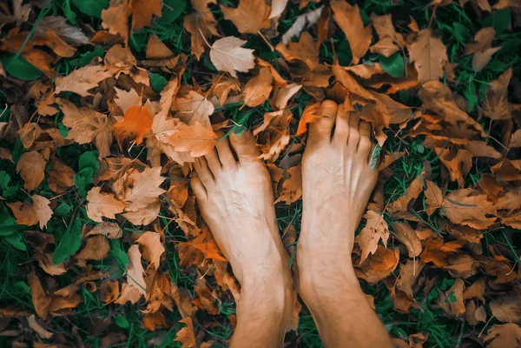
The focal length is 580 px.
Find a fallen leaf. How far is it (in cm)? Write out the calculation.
Location: (82, 80)
Edges: (55, 90), (108, 72)
Size in the image = sqrt((108 - 55)^2 + (90 - 72)^2) = 56 px
True size: about 6.6 cm
Distance = focal length * true size / size in the image = 580 * 6.6 / 56 = 68.4 cm
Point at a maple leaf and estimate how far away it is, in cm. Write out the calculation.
Location: (133, 278)
Edges: (130, 302), (136, 244)
Size in the image = sqrt((136 - 130)^2 + (302 - 244)^2) = 58 px
True size: about 7.4 cm
Distance = focal length * true size / size in the image = 580 * 7.4 / 58 = 74.0 cm
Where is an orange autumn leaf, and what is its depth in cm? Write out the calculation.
Location: (134, 124)
Edges: (117, 139), (148, 111)
Size in the image = sqrt((148 - 117)^2 + (139 - 111)^2) = 42 px
True size: about 4.9 cm
Distance = focal length * true size / size in the image = 580 * 4.9 / 42 = 67.7 cm
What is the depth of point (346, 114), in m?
0.716
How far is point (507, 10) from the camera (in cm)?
64.4
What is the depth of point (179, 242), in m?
0.728
